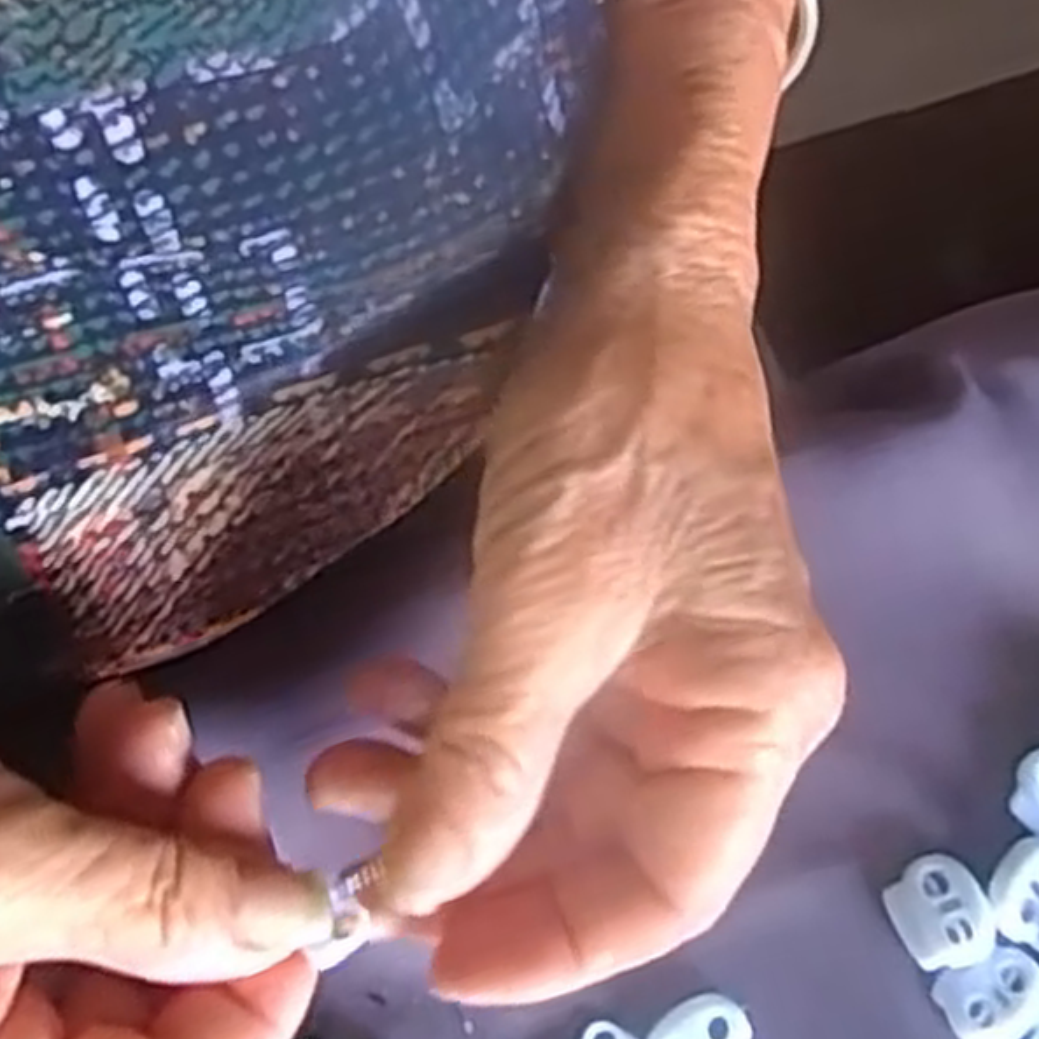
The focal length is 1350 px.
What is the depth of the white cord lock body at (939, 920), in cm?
28.2
